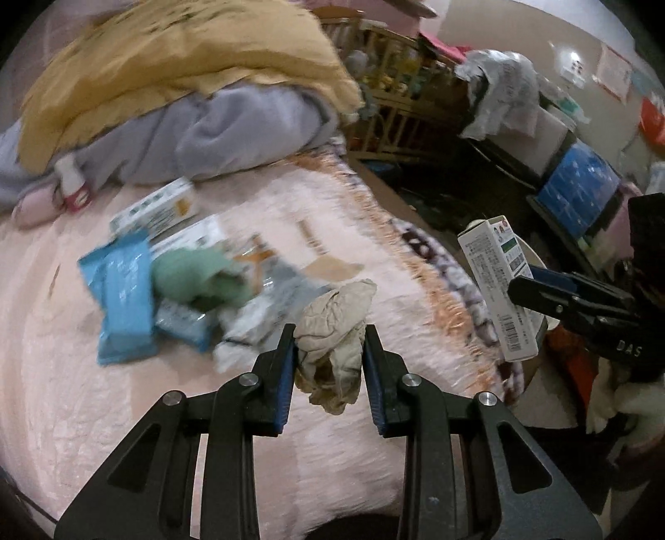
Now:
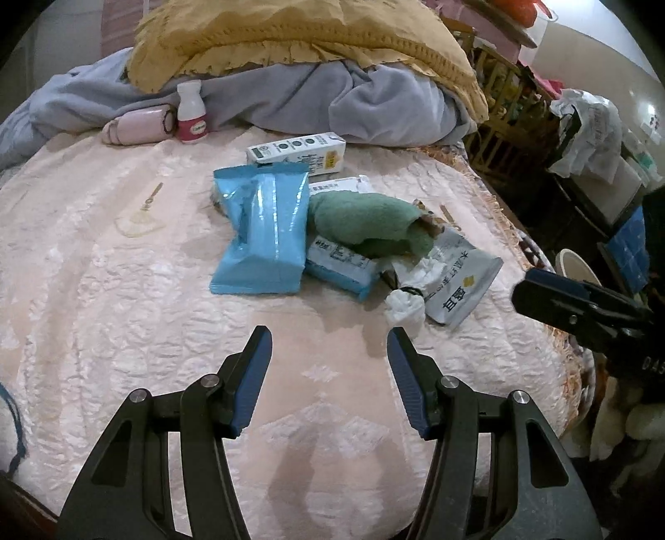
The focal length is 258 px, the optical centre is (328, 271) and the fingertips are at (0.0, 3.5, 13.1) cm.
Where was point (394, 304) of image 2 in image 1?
[220, 357]
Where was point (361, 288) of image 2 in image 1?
[199, 343]
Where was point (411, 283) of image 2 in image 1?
[232, 334]
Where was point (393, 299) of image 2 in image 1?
[220, 352]
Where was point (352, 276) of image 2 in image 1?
[190, 333]
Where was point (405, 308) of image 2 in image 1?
[228, 360]
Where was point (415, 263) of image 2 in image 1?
[236, 312]
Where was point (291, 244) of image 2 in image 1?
[139, 315]
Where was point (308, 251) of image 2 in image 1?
[156, 316]
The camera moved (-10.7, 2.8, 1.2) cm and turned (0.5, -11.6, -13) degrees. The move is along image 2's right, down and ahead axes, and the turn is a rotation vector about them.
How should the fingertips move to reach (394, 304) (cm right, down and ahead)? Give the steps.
In image 1: (220, 357)
Lens distortion: too large to triangulate
Depth by eye ~ 18.1 cm
Right of the camera = (x - centre x) * depth / focal length = (394 - 328) * 18.1 / 258 = 4.6 cm
Down from the camera = (y - centre y) * depth / focal length = (304 - 271) * 18.1 / 258 = 2.3 cm
Offset = (right, down, depth) - fingertips = (4.6, 2.3, 18.1) - (0.0, 3.5, 13.1) = (4.6, -1.2, 5.0) cm
Is that point where the fingertips would close? no
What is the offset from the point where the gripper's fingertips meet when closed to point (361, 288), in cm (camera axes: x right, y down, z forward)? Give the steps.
In image 1: (199, 343)
Lens distortion: too large to triangulate
Depth by eye ~ 20.2 cm
Right of the camera = (x - centre x) * depth / focal length = (361 - 328) * 20.2 / 258 = 2.6 cm
Down from the camera = (y - centre y) * depth / focal length = (288 - 271) * 20.2 / 258 = 1.3 cm
Offset = (right, down, depth) - fingertips = (2.6, 1.3, 20.2) - (0.0, 3.5, 13.1) = (2.6, -2.2, 7.1) cm
Is that point where the fingertips would close? no
